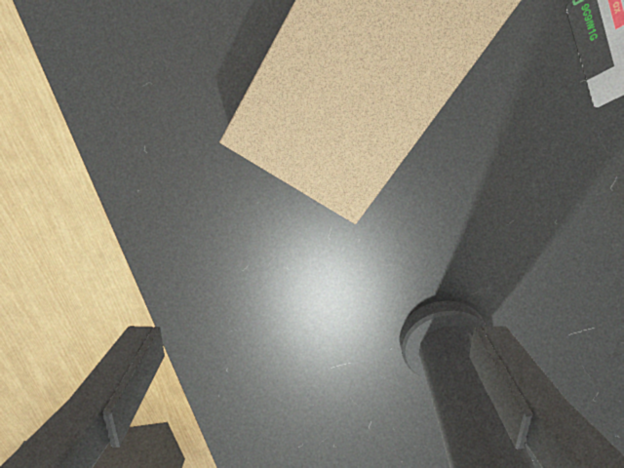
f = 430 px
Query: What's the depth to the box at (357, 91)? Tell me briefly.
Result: Its depth is about 31.0 cm.
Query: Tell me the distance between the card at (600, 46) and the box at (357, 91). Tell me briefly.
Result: Straight line: 19.5 cm.
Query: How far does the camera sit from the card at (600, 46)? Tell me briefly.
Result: 33.1 cm.
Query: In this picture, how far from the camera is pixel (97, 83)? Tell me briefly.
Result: It's roughly 35.5 cm from the lens.
